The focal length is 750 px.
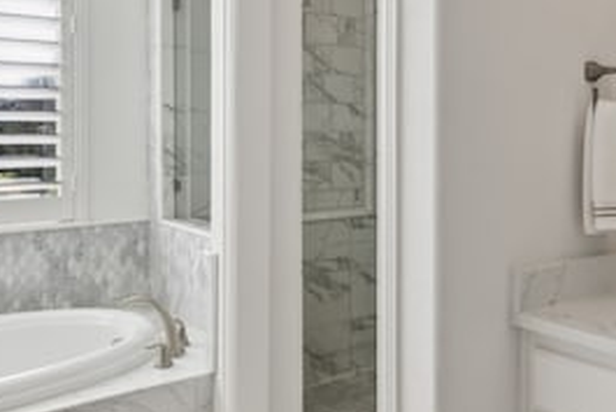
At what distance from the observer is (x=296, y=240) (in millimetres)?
2730

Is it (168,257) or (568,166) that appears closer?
(568,166)

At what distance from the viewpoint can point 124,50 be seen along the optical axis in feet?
11.8

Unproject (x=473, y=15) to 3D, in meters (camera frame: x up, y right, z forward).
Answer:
(0.42, 0.37, 1.58)

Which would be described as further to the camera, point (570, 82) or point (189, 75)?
point (189, 75)

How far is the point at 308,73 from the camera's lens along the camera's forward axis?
3339mm

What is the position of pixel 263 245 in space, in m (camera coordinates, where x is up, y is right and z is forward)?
(-0.12, -0.14, 2.61)

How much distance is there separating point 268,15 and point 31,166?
1.44m

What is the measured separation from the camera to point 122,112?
3.61 meters

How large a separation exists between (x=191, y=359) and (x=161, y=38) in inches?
58.0

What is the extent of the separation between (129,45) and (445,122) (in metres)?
2.37

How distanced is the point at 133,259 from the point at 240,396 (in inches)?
48.5

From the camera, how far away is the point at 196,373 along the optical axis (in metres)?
2.73

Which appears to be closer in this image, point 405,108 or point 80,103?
point 405,108

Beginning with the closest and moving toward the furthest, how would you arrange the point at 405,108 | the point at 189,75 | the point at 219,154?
1. the point at 405,108
2. the point at 219,154
3. the point at 189,75

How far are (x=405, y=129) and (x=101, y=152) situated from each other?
2219 mm

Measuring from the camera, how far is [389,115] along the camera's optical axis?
169 cm

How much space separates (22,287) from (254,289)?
131 cm

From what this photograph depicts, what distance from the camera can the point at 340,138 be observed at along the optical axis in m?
3.47

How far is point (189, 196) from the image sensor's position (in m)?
3.39

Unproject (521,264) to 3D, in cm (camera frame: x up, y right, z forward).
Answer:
(-14, 51, 174)

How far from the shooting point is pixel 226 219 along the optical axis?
258 cm

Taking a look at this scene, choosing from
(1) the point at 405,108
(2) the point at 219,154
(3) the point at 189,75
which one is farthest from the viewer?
(3) the point at 189,75
